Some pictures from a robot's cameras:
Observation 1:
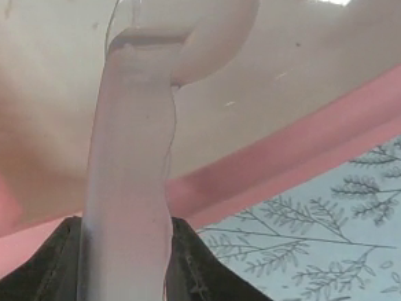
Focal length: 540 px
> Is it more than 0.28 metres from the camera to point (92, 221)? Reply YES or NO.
NO
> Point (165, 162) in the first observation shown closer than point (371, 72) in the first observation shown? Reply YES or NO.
YES
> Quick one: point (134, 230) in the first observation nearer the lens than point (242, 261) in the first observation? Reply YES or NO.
YES
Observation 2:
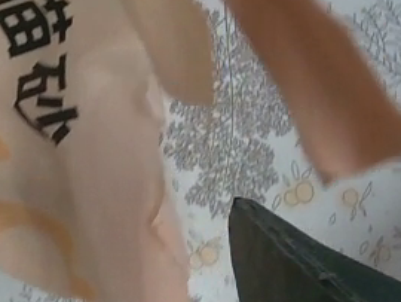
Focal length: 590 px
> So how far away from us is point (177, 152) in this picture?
Maybe 0.313 metres.
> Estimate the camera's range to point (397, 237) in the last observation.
0.327 metres or so.
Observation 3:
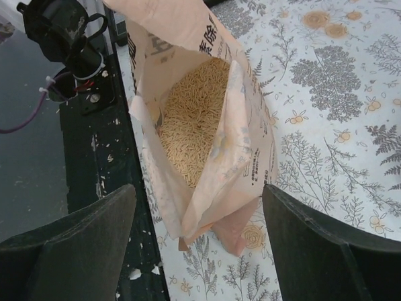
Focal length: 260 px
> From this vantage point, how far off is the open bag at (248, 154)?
0.160 metres or so.
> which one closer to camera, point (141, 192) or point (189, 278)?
Point (189, 278) is closer to the camera.
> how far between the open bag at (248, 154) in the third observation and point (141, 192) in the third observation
My estimate is 0.245 metres.
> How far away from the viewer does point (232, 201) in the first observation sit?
0.215 metres or so.
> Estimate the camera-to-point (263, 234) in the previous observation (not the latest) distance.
Roughly 0.126 metres.
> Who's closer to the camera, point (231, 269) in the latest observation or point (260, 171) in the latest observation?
Point (260, 171) in the latest observation is closer.
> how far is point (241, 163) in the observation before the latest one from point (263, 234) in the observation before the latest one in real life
0.192 metres
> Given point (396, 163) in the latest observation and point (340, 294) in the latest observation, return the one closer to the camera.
Point (340, 294) in the latest observation is closer.
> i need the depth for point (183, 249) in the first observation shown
About 0.119 metres.
